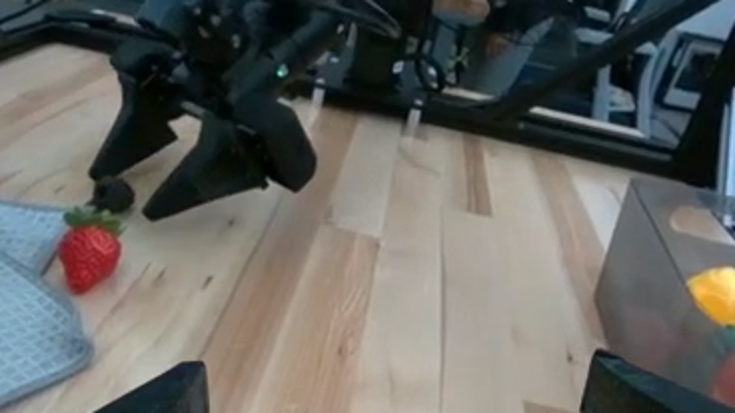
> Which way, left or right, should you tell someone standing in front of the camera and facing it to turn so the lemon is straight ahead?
left
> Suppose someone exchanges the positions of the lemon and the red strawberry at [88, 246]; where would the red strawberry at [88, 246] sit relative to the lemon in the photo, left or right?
right
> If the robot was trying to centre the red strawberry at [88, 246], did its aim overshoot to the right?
yes
